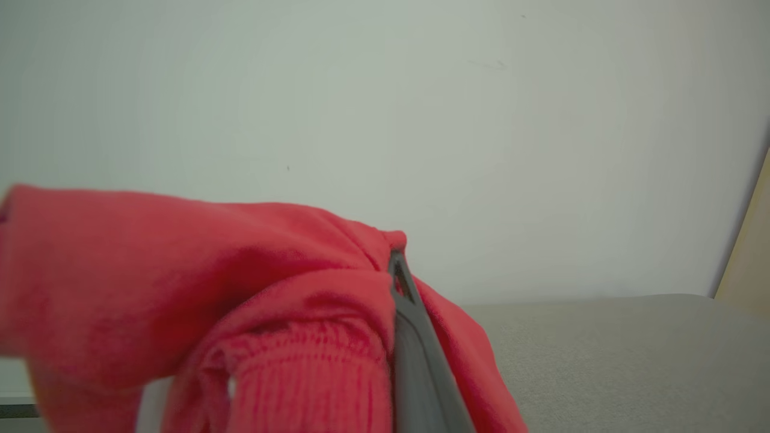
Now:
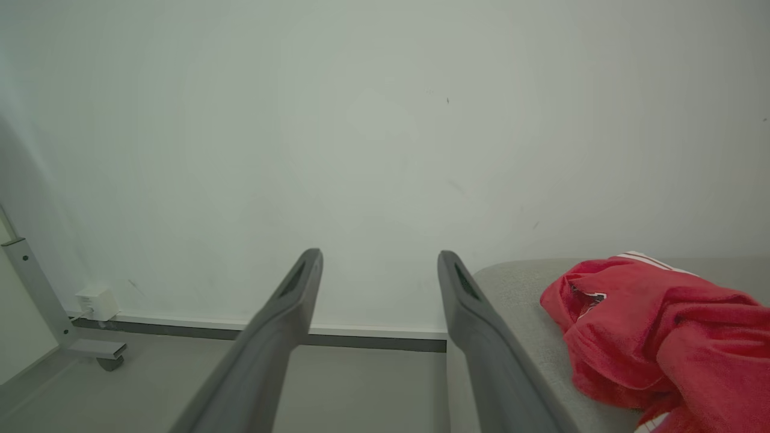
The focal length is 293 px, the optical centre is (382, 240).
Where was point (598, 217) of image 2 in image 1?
[427, 273]
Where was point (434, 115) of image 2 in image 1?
[285, 180]
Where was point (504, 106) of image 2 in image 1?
[347, 179]
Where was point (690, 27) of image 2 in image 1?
[481, 136]
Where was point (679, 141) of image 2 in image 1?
[478, 217]
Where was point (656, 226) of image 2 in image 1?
[469, 280]
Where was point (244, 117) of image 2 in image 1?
[74, 160]
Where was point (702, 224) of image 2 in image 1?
[501, 278]
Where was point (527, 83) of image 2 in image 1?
[365, 163]
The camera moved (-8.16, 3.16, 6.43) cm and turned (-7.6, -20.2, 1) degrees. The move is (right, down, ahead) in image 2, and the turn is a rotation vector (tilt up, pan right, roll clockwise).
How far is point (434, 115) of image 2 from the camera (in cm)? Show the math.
Same point in image 1: (285, 180)
Lens distortion: small
Without the rotation = (285, 180) rotated by (7.6, 20.2, -1) degrees = (389, 143)
Parallax in x = 389 − 434 = -45 px
Pixels from centre = 389 − 382 = 7 px
Depth = (focal length × move right − pixels from centre × move ahead) / parallax = (293 × (-8.16) − 7 × 6.43) / (-45) = (-2390.88 − 45.01) / (-45) = -2435.89 / (-45) = 54.1 cm
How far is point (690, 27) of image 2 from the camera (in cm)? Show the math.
Same point in image 1: (481, 136)
Lens distortion: too large to triangulate
Depth by eye ≈ 41.7 cm
